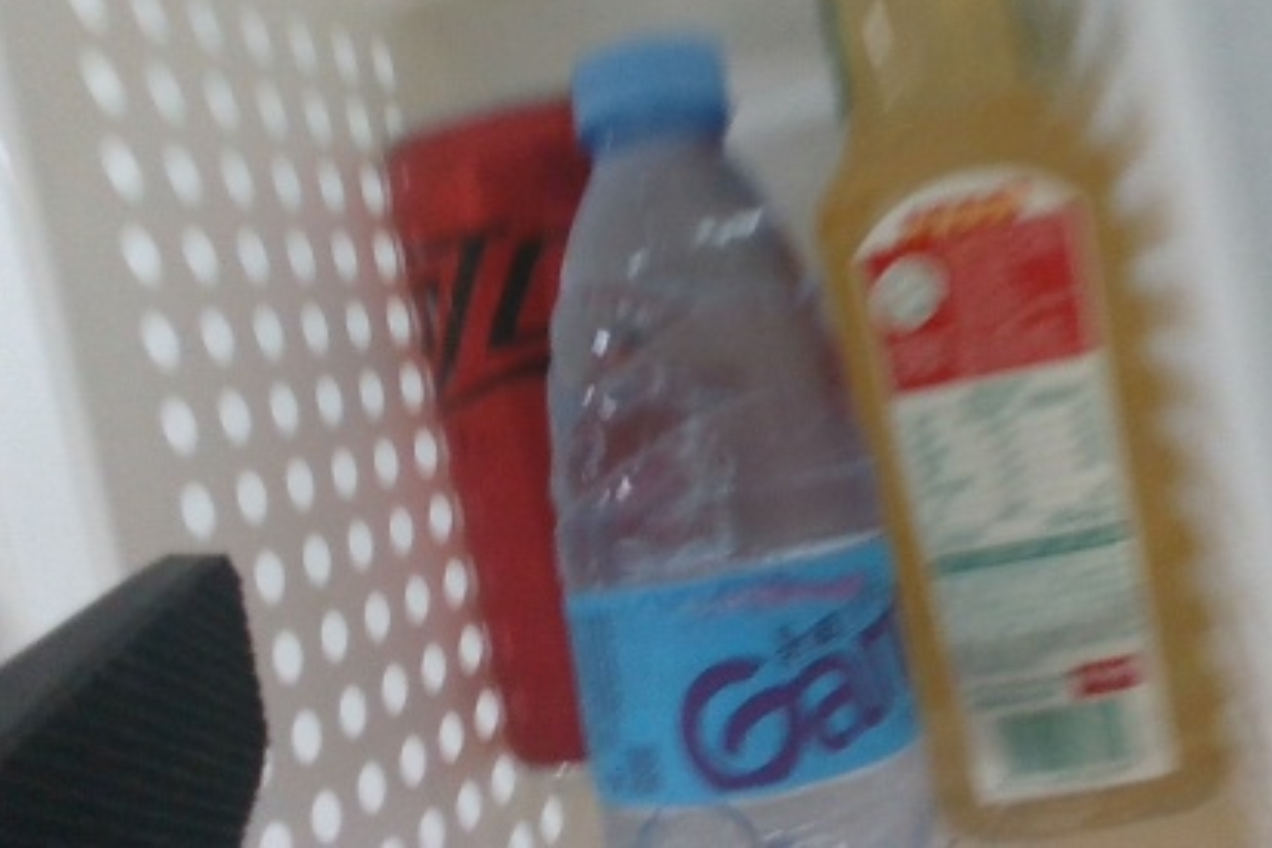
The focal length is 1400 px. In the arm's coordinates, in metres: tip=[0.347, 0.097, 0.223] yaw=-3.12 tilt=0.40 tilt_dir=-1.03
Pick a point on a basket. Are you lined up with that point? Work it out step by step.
Basket: pixel (122, 137)
Where the gripper would land: (926, 438)
Offset right in the image: about -0.138 m
Offset up in the image: about 0.059 m
Image right, in the arm's axes = (cos(yaw), sin(yaw)) = (cos(-3.12), sin(-3.12)) = (-1.000, -0.022)
Image up, in the arm's axes = (-sin(yaw), cos(yaw)) = (0.022, -1.000)
Move = offset right * image right + offset up * image up = -0.138 * (-1.000, -0.022) + 0.059 * (0.022, -1.000) = (0.139, -0.056) m
Goal = tip + move = (0.347, 0.097) + (0.139, -0.056) = (0.486, 0.041) m
Distance to move = sqrt(0.139^2 + (-0.056)^2) = 0.150 m
Lined up (within 0.02 m)? 0.150 >= 0.02, so no
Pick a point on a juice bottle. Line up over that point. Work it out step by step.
Juice bottle: pixel (1004, 462)
Where the gripper would land: (926, 438)
Offset right in the image: about 0.014 m
Offset up in the image: about -0.004 m
Image right, in the arm's axes = (cos(yaw), sin(yaw)) = (cos(-3.12), sin(-3.12)) = (-1.000, -0.022)
Image up, in the arm's axes = (-sin(yaw), cos(yaw)) = (0.022, -1.000)
Move = offset right * image right + offset up * image up = 0.014 * (-1.000, -0.022) + (-0.004) * (0.022, -1.000) = (-0.014, 0.004) m
Goal = tip + move = (0.347, 0.097) + (-0.014, 0.004) = (0.333, 0.101) m
Distance to move = sqrt((-0.014)^2 + 0.004^2) = 0.015 m
Lined up before the move (within 0.02 m)? 0.015 < 0.02, so yes
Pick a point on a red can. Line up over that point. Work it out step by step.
Red can: pixel (481, 323)
Where the gripper would land: (926, 438)
Offset right in the image: about -0.101 m
Offset up in the image: about 0.021 m
Image right, in the arm's axes = (cos(yaw), sin(yaw)) = (cos(-3.12), sin(-3.12)) = (-1.000, -0.022)
Image up, in the arm's axes = (-sin(yaw), cos(yaw)) = (0.022, -1.000)
Move = offset right * image right + offset up * image up = -0.101 * (-1.000, -0.022) + 0.021 * (0.022, -1.000) = (0.101, -0.019) m
Goal = tip + move = (0.347, 0.097) + (0.101, -0.019) = (0.448, 0.078) m
Distance to move = sqrt(0.101^2 + (-0.019)^2) = 0.103 m
Lined up before the move (within 0.02 m)? 0.103 >= 0.02, so no
